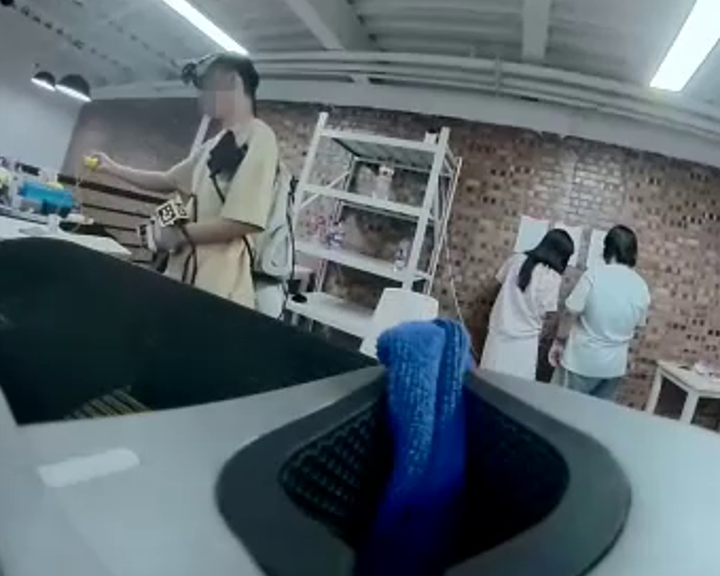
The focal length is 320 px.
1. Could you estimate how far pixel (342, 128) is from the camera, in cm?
About 293.5 cm.
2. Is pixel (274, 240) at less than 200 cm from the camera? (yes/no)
Yes.
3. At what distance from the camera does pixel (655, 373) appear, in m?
About 1.815 m.
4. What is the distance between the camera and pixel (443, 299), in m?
About 2.556 m.
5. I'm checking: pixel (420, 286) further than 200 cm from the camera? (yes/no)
Yes.
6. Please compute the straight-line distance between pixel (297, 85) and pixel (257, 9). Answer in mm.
About 956 mm.
